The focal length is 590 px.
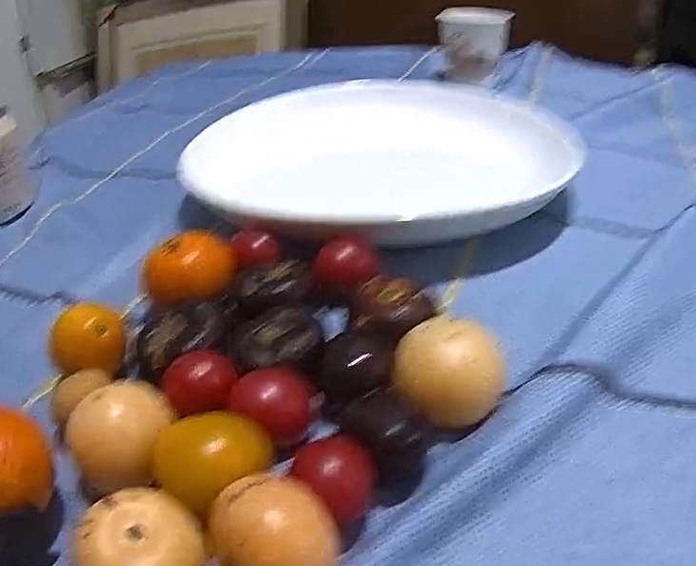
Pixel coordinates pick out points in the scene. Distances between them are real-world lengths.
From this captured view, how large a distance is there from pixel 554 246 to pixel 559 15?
1.219 meters

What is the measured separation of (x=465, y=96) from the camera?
0.459 meters

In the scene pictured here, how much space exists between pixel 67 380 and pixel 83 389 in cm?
1.3

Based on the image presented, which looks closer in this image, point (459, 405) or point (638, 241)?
point (459, 405)

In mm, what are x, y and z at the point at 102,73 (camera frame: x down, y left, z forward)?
(-679, 733, 1606)

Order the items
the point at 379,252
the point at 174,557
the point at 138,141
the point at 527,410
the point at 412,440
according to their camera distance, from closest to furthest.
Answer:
1. the point at 174,557
2. the point at 412,440
3. the point at 527,410
4. the point at 379,252
5. the point at 138,141

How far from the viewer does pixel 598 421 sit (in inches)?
8.15

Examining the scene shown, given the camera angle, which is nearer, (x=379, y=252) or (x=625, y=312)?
(x=625, y=312)

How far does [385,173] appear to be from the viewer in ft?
1.294

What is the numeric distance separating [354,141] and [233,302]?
0.744 ft

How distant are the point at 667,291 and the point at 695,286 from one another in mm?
28

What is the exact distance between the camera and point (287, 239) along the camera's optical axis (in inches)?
11.73

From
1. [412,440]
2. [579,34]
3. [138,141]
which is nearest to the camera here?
[412,440]

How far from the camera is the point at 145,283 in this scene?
26.8cm

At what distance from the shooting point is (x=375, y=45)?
4.720 feet

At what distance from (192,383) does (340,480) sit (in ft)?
0.235

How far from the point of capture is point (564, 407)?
0.204m

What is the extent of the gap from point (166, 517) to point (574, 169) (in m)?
0.288

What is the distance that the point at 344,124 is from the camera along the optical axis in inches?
18.44

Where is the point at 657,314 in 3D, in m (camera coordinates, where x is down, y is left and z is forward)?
(0.008, -0.147, 0.252)

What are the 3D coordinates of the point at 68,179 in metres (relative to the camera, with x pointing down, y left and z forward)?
(-0.104, 0.245, 0.477)

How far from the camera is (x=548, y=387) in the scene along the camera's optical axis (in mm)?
209

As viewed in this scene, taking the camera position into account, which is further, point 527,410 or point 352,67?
point 352,67
